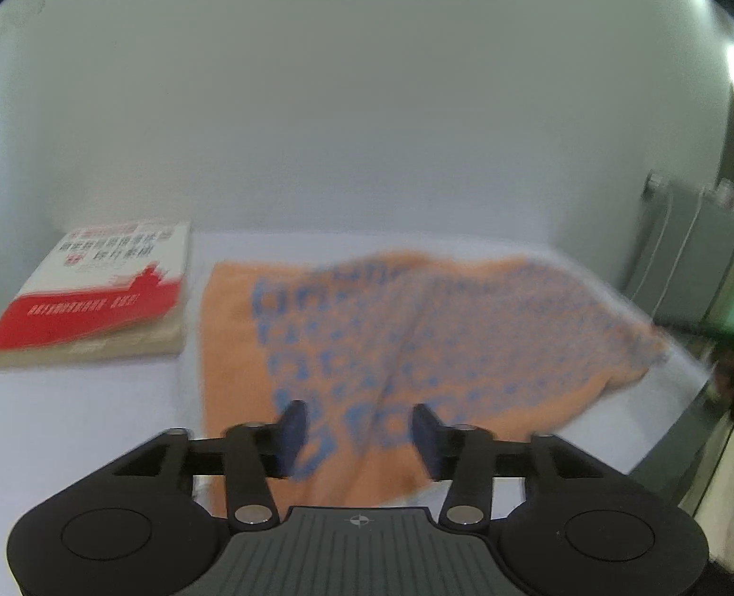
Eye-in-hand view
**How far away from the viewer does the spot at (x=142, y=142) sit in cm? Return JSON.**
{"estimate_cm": 36.1}

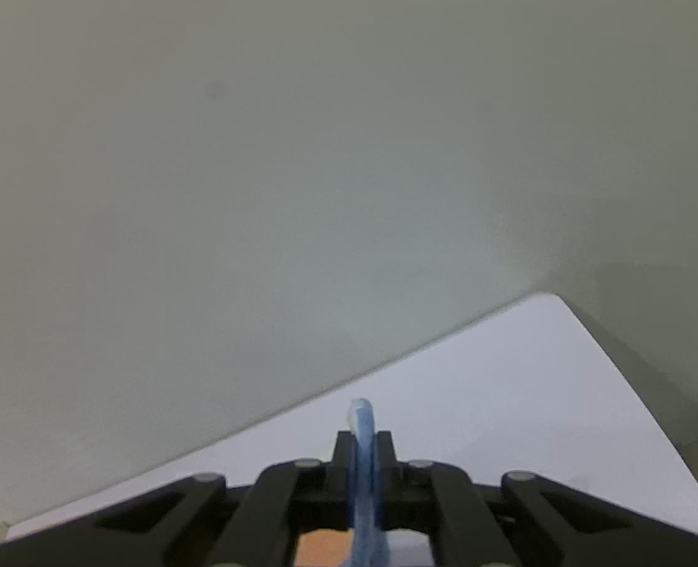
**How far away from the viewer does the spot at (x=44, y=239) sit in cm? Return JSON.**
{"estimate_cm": 34.6}

